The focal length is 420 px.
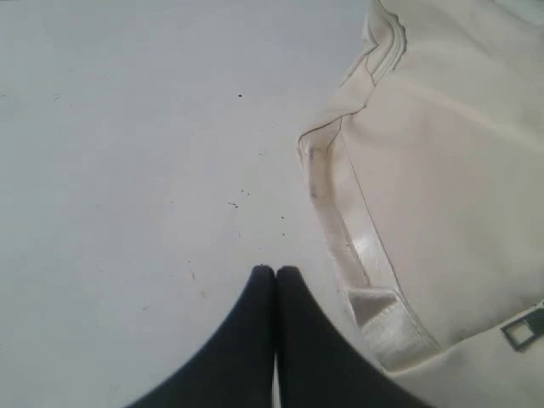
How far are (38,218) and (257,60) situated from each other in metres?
0.293

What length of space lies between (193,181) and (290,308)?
257 millimetres

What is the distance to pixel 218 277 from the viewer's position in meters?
0.269

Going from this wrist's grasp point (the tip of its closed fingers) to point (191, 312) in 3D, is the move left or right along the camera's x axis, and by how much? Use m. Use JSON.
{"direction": "left", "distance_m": 0.049}

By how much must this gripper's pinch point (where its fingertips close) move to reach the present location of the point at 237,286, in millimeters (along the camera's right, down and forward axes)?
(-23, 32, 143)

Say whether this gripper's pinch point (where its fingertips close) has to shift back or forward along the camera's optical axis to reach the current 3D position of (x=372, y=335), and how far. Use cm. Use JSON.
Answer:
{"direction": "forward", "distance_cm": 10.6}

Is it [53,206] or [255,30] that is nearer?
[53,206]

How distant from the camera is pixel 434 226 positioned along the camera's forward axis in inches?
8.97

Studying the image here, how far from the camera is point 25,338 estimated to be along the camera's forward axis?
0.801 feet

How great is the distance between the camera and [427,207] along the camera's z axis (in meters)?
0.235

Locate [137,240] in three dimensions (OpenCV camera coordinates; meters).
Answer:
(-0.093, 0.039, 0.294)

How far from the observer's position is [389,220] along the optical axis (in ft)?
0.810

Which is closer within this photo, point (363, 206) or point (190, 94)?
point (363, 206)

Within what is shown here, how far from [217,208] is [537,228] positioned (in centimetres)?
20.2

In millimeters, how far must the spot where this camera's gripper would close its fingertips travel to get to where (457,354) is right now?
124

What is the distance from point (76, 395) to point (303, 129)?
0.251 meters

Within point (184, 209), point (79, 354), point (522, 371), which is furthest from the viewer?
point (184, 209)

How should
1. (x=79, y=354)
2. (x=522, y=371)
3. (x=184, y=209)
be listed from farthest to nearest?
(x=184, y=209) > (x=79, y=354) > (x=522, y=371)

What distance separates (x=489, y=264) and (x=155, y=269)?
196mm

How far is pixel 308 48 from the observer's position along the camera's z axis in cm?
51.1

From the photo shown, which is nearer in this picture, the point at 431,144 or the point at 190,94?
the point at 431,144

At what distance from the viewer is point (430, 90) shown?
26.5 cm

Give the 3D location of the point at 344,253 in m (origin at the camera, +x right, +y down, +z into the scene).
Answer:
(0.045, 0.042, 0.254)

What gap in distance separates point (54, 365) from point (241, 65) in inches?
14.01

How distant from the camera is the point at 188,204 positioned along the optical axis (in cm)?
31.8

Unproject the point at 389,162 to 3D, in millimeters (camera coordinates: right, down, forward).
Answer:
(76, -14, 269)

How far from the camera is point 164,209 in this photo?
0.315 metres
